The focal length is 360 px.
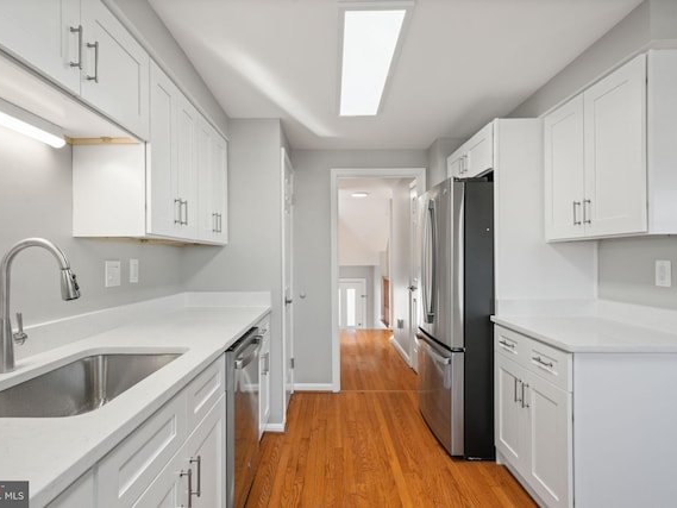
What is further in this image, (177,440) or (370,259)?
(370,259)

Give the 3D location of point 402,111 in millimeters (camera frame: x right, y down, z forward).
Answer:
(486, -1087, 2787)

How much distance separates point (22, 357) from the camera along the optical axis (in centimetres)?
124

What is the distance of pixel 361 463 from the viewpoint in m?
2.32

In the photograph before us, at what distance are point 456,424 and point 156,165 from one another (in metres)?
2.32

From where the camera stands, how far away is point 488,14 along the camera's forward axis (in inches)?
67.5

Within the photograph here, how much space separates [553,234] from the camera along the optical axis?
7.53ft

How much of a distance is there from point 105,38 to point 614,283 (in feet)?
9.16

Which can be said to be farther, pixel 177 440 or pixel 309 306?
pixel 309 306

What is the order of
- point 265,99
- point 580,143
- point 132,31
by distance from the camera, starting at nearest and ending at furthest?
point 132,31, point 580,143, point 265,99

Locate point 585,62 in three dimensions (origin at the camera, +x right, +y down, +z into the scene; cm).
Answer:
(137, -106, 206)

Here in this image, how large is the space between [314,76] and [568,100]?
151 cm

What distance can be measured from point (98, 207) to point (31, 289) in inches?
16.3

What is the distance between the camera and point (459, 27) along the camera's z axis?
1.80 meters

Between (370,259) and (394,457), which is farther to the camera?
(370,259)

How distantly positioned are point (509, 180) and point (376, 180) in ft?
8.36

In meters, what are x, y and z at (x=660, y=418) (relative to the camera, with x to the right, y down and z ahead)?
(1.39, 0.71, 1.61)

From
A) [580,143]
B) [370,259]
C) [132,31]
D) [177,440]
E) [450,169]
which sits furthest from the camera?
[370,259]

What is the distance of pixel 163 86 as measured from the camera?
5.63 ft

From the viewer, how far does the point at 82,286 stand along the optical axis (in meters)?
1.59

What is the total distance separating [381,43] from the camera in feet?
6.21

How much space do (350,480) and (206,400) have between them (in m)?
1.23

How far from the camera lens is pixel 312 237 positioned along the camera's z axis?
365 cm
